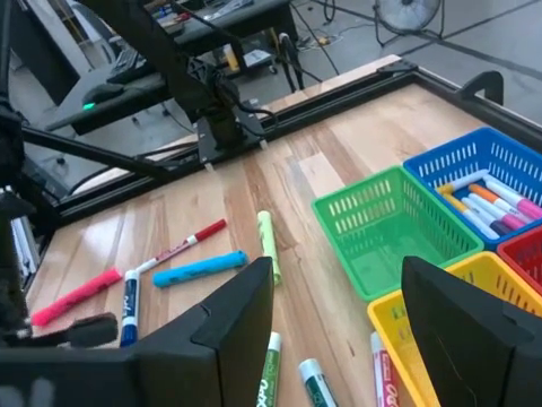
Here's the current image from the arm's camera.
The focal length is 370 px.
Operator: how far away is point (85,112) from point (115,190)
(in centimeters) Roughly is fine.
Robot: 45
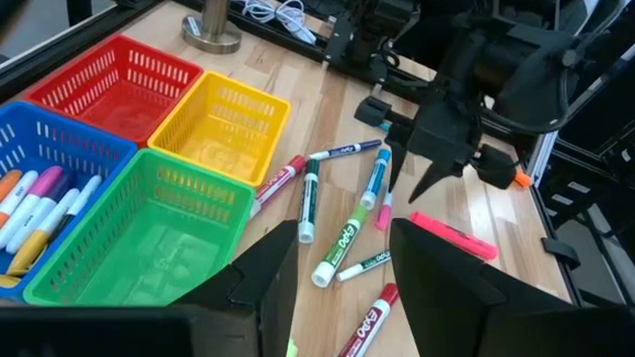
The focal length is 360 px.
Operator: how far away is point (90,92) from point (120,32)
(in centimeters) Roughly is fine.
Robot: 17
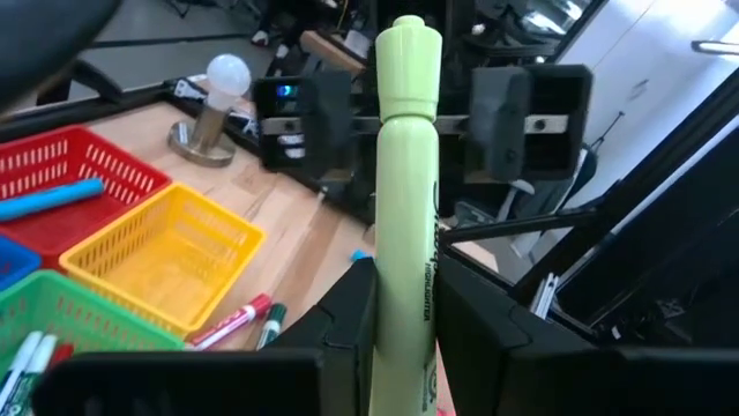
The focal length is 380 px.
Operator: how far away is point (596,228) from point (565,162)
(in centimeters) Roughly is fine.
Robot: 49
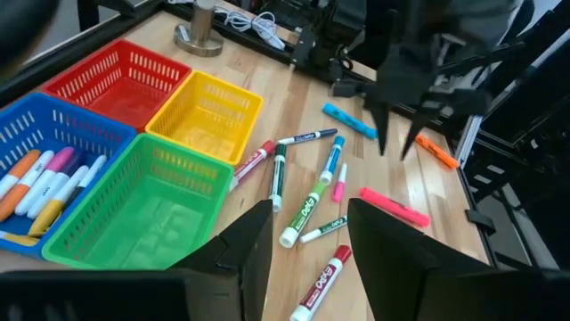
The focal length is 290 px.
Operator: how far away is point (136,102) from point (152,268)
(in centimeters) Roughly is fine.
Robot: 25
